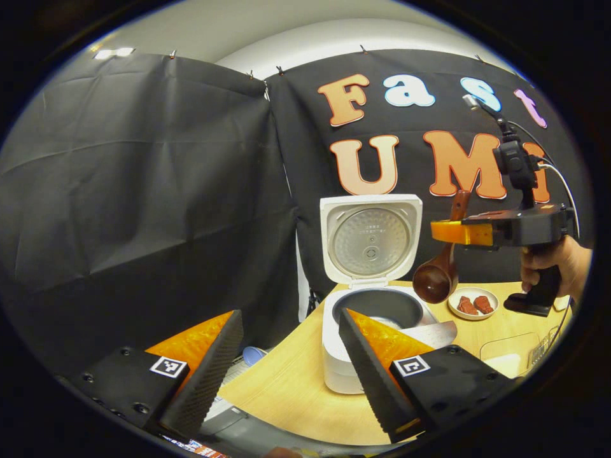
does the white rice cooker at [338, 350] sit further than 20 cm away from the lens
yes

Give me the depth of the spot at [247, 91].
The depth is 89.7 cm.

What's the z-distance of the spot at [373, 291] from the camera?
I'd estimate 50.6 cm.

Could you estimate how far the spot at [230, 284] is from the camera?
Roughly 77.4 cm from the viewpoint.

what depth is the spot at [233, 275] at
That's 78.7 cm.

